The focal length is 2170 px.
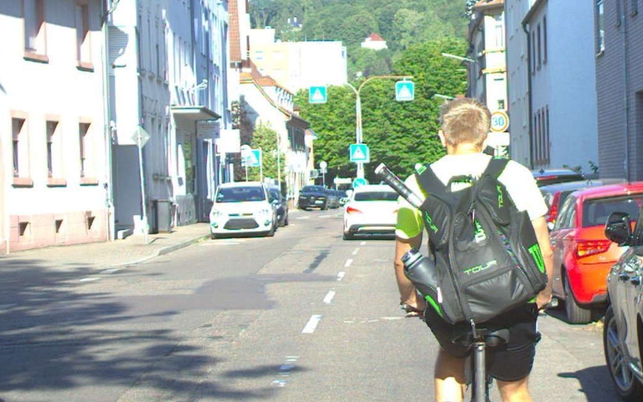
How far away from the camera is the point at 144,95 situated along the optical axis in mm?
60116

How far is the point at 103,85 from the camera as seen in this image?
56062mm

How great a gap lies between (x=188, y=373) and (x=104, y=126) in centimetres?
3988

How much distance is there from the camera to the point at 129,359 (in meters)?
18.5

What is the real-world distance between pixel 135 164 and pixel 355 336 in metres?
43.9

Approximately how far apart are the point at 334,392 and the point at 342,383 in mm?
805

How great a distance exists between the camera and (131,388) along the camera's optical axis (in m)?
16.0

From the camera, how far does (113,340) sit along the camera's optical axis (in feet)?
68.8

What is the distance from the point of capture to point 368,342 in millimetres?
20214

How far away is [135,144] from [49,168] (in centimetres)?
1317

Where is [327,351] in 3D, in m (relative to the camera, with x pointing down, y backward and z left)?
(1.31, -19.07, -0.05)

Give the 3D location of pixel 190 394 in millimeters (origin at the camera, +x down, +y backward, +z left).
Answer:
(1378, -15574, 940)

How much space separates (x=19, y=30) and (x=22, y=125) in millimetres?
2154

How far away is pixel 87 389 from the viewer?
52.9ft

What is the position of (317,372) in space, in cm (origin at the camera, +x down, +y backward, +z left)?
(134, -1707, 3)

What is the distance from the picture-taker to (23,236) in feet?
163

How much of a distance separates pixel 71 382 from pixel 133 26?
144 feet

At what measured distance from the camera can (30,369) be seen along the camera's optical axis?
18.1 metres
